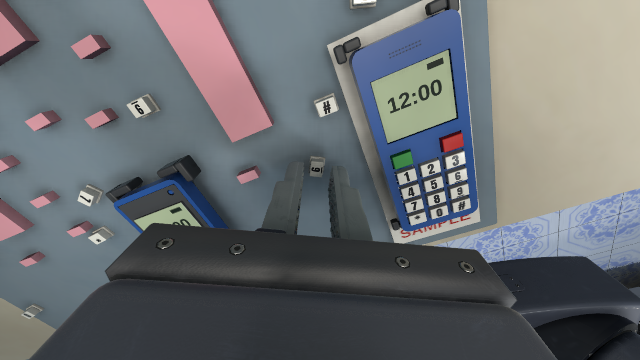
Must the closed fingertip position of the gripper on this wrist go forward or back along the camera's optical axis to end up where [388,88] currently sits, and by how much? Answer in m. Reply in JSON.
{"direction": "back", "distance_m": 0.029}

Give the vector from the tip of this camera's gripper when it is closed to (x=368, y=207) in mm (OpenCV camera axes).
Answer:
(44, 27, 36)

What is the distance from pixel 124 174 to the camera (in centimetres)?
18.3

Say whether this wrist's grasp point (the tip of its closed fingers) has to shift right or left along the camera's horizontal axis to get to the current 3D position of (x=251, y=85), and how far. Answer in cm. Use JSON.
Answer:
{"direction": "left", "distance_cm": 4.0}

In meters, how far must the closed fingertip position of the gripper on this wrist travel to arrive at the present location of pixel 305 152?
0.023

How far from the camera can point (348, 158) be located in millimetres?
177

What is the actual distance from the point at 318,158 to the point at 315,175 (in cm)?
1.3

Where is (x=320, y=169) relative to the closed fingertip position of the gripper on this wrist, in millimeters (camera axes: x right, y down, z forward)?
(3, -5, 8)

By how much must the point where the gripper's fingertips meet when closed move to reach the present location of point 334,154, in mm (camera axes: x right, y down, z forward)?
(14, -17, 12)

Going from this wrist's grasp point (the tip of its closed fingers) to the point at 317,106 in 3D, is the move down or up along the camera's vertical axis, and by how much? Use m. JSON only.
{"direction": "up", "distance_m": 0.045}

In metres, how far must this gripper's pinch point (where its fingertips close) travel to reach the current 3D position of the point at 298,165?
0.018

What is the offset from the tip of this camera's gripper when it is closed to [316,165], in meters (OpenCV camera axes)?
(0.000, -0.008, 0.006)

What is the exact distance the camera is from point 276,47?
0.463 feet

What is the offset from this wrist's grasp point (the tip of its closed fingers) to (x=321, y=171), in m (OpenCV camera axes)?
(0.004, -0.004, 0.009)

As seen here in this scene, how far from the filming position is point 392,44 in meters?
0.123

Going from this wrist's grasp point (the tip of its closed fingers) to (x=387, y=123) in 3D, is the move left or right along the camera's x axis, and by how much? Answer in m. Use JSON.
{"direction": "right", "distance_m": 0.045}

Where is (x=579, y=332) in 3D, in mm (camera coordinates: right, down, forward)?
(316, 186, 281)

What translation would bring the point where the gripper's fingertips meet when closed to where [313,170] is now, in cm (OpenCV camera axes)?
(-0.2, -0.4, 0.8)

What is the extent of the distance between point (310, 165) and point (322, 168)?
0.010m
